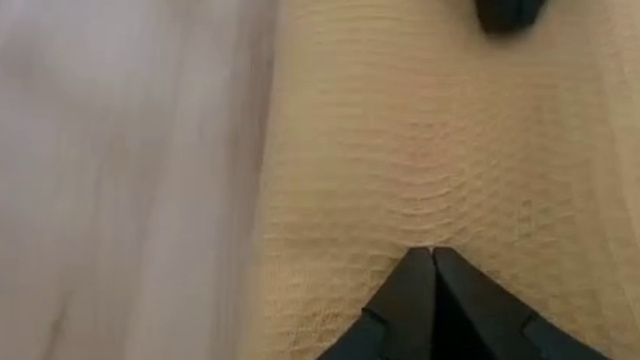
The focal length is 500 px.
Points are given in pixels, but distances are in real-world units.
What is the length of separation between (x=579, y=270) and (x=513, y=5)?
0.063m

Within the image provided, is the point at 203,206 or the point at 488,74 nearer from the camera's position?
the point at 488,74

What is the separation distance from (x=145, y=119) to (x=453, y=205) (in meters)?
0.111

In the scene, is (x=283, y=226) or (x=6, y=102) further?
(x=6, y=102)

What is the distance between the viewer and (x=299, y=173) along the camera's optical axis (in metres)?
0.131

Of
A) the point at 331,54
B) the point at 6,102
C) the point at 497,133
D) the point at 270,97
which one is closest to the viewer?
the point at 497,133

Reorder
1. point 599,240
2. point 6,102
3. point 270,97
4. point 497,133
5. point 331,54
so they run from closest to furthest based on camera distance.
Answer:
point 599,240, point 497,133, point 331,54, point 270,97, point 6,102

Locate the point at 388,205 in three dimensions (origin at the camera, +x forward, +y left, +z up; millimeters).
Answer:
(121, -17, -6)

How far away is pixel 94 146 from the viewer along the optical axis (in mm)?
178

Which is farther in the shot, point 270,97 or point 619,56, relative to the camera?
point 270,97

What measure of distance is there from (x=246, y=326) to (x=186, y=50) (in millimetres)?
108

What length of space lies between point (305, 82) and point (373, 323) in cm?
8.8

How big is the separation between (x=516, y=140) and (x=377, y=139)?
0.035 metres

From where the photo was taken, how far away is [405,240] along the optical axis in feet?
0.385

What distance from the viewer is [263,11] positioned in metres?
0.184

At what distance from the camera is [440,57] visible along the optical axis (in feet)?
0.438

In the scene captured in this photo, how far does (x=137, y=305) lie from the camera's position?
0.141 m

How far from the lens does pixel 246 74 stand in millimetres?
171

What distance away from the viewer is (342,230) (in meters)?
0.121

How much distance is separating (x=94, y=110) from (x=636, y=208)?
0.174 metres

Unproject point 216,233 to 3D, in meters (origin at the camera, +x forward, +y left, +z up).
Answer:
(0.144, 0.028, -0.015)

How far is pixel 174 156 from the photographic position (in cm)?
16.4

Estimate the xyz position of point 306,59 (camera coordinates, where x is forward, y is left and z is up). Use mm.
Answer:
(144, 3, 35)
